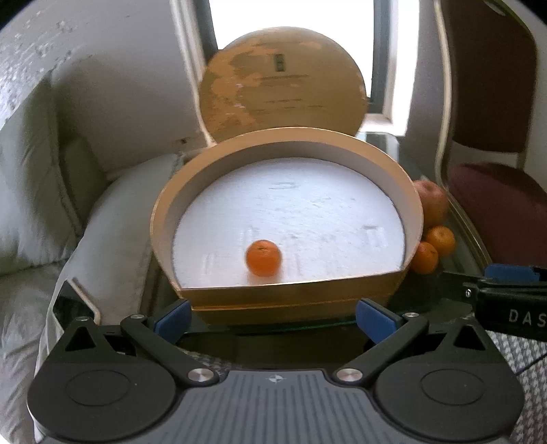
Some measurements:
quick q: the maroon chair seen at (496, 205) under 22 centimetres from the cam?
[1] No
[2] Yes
1
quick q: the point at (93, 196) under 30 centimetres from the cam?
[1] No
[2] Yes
1
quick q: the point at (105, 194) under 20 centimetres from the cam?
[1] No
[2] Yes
1
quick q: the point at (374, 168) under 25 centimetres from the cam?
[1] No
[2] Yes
1
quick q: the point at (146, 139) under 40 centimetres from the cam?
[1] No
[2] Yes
1
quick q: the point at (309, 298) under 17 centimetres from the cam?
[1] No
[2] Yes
1
